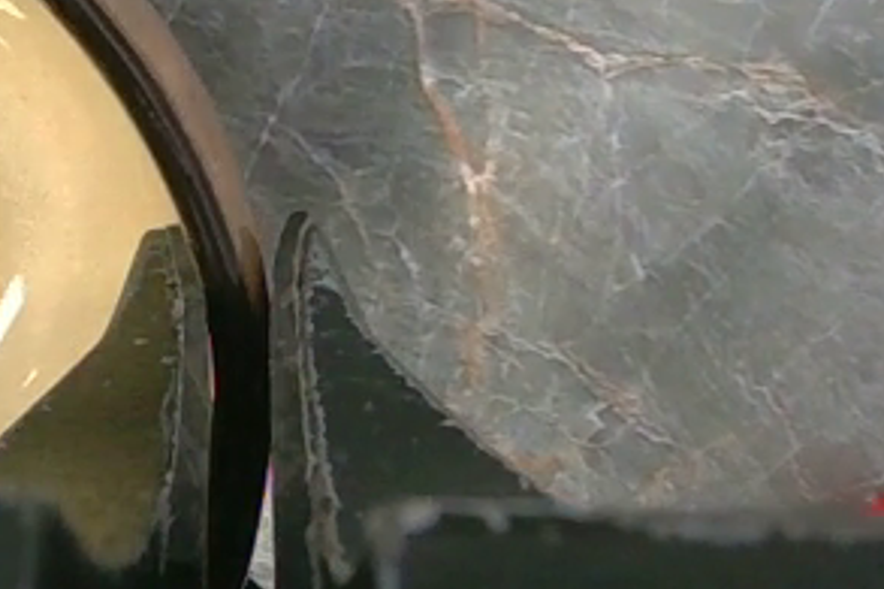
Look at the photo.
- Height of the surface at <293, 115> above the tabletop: 0.0 cm
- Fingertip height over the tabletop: 7.0 cm
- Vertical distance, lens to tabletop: 21.8 cm
